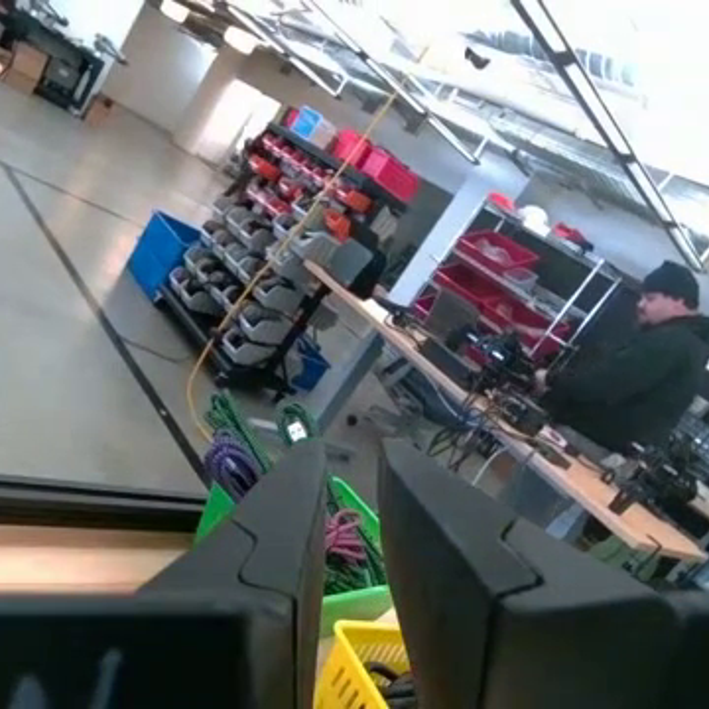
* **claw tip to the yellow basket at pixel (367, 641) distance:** 29 centimetres
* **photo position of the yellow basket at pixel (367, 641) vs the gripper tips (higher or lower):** lower
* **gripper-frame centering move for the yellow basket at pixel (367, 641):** right by 3 centimetres and down by 22 centimetres
